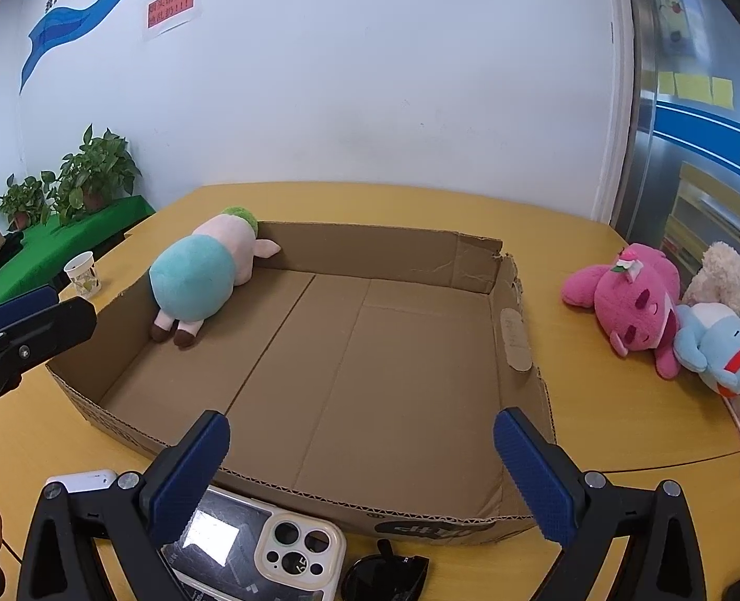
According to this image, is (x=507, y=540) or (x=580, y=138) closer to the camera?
(x=507, y=540)

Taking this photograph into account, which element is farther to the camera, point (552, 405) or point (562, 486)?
point (552, 405)

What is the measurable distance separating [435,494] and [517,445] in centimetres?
16.0

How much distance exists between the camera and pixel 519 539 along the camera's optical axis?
0.176 m

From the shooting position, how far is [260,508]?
158 millimetres

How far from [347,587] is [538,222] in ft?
2.607

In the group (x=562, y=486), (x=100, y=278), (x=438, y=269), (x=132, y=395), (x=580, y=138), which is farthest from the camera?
(x=580, y=138)

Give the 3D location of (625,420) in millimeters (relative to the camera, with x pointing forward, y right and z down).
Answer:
(252, 285, 127)

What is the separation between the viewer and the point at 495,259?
0.397m

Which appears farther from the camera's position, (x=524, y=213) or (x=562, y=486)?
(x=524, y=213)

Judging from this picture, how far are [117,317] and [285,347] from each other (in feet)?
0.677

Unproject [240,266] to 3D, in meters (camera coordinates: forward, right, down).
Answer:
(0.386, -0.165, -0.044)

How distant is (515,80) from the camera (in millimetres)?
623

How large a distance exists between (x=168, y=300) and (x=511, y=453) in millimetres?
357

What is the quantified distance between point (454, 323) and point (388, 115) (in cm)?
65.1

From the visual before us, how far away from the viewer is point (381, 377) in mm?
306

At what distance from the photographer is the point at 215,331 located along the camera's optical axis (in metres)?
0.354

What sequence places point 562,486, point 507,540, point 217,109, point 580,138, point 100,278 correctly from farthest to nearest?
point 217,109, point 580,138, point 100,278, point 507,540, point 562,486

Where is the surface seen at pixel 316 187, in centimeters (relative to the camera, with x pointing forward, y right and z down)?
(85.9, -14.8, -32.1)

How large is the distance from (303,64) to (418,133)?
380mm

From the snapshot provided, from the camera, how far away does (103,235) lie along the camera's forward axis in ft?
2.854

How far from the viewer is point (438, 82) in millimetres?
677

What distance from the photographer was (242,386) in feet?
0.958
